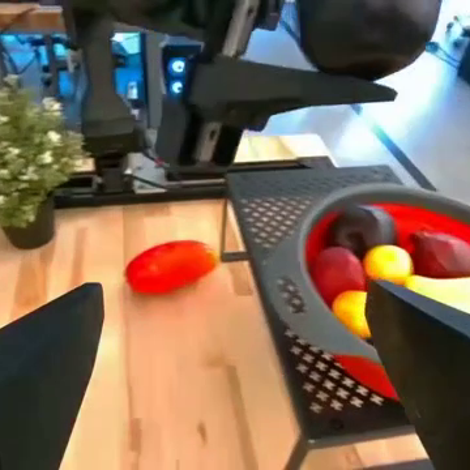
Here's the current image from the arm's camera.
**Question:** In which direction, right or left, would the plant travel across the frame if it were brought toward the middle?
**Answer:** right

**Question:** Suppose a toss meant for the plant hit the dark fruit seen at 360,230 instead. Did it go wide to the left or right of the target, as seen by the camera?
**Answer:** right

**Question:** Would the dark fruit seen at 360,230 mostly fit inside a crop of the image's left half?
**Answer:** no

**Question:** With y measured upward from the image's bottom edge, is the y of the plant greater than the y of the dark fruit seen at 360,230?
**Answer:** yes

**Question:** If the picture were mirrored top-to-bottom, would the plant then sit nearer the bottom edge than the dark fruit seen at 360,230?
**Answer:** yes

